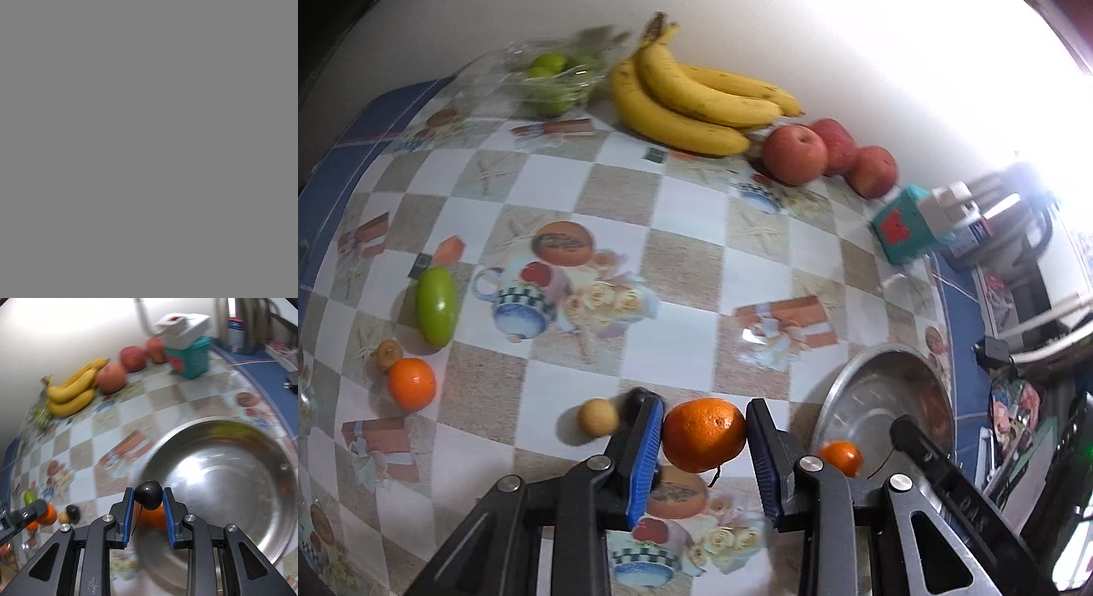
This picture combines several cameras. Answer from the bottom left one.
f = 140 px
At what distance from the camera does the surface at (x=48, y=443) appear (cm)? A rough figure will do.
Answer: 31 cm
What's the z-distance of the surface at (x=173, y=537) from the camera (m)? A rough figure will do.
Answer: 0.06 m
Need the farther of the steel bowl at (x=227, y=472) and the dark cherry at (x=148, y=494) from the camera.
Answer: the steel bowl
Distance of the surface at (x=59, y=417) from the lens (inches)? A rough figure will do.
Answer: 14 in
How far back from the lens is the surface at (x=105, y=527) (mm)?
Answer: 63 mm
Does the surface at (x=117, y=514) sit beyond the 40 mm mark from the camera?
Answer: yes
